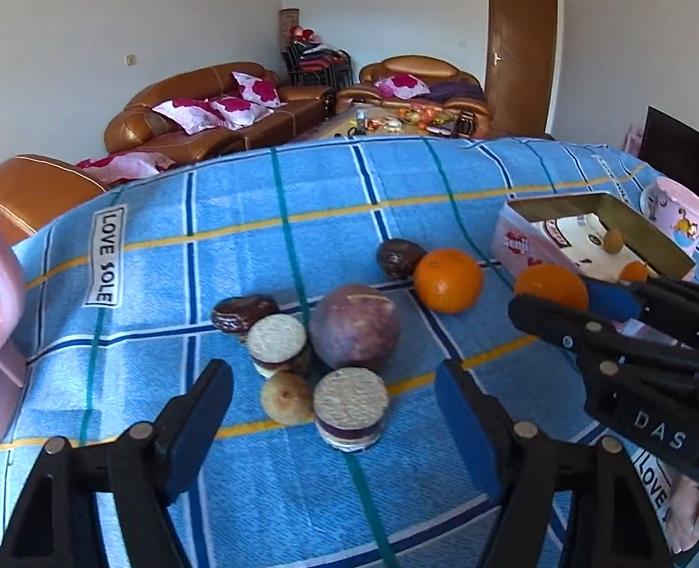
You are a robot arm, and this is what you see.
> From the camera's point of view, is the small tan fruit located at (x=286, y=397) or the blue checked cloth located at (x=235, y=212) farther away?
blue checked cloth
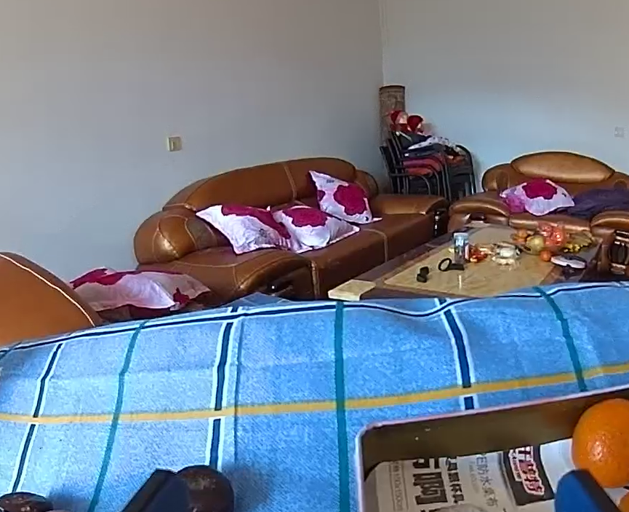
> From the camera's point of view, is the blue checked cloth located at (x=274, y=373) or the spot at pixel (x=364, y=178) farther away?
spot at pixel (x=364, y=178)
